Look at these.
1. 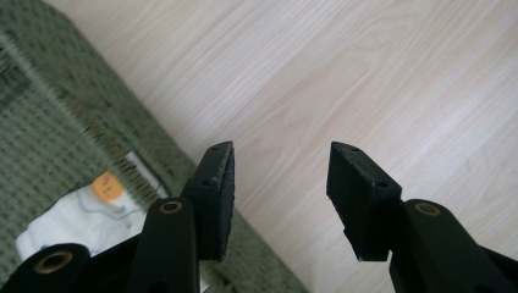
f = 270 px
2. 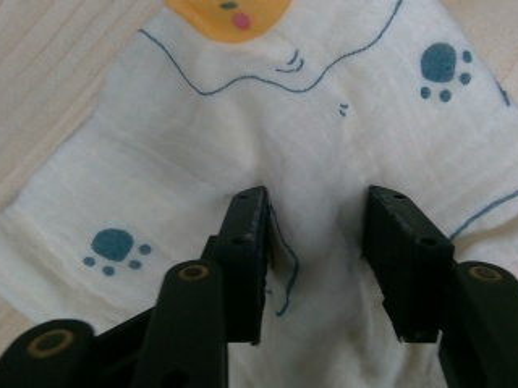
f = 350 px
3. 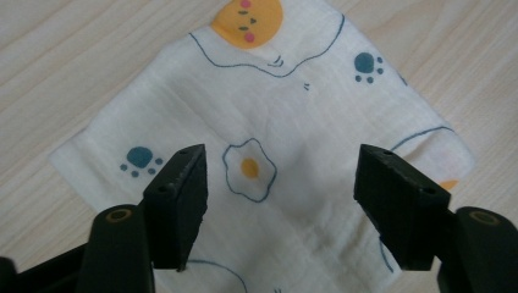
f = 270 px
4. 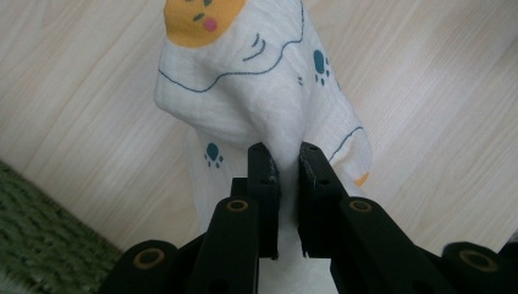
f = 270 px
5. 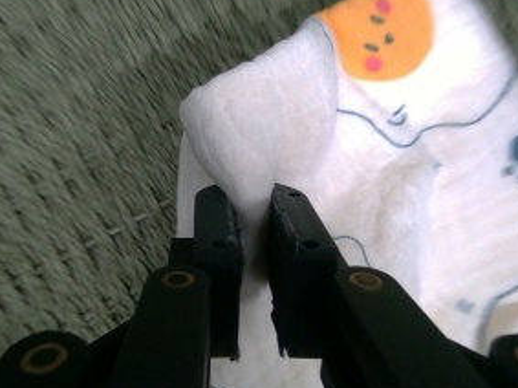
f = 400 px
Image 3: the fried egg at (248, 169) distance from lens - 14 centimeters
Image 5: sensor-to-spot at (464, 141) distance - 13 centimeters
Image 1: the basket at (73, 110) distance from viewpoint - 15 centimeters
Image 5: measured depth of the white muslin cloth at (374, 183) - 13 centimeters
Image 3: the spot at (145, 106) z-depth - 13 centimeters
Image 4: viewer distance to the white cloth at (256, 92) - 9 centimeters
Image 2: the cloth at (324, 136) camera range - 9 centimeters
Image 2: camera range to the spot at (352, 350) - 10 centimeters
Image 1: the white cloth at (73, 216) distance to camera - 24 centimeters
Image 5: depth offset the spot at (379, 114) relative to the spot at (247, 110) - 3 centimeters
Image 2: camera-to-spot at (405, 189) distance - 9 centimeters
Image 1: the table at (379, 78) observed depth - 25 centimeters
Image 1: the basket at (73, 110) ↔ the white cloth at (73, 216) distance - 14 centimeters
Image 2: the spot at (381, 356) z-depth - 10 centimeters
